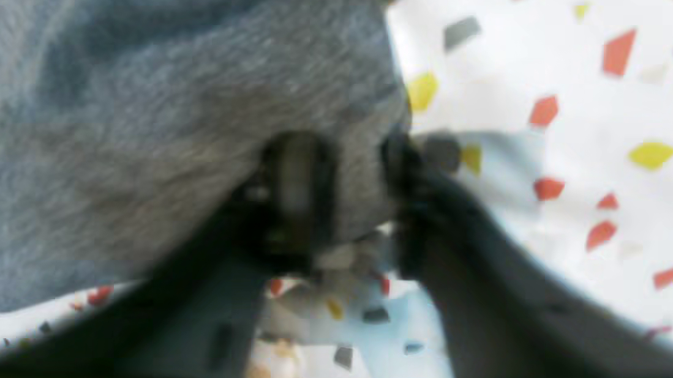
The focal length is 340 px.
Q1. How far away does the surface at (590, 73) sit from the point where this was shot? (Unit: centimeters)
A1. Maybe 9.4 cm.

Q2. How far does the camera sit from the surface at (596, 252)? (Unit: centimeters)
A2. Maybe 10.8 cm.

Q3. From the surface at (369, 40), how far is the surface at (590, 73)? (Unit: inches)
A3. Just about 2.6 in.

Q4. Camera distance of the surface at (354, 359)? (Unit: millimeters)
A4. Somewhere near 136 mm.

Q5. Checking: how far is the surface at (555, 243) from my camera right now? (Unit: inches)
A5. Estimated at 4.3 in.

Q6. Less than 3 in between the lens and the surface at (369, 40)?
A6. No

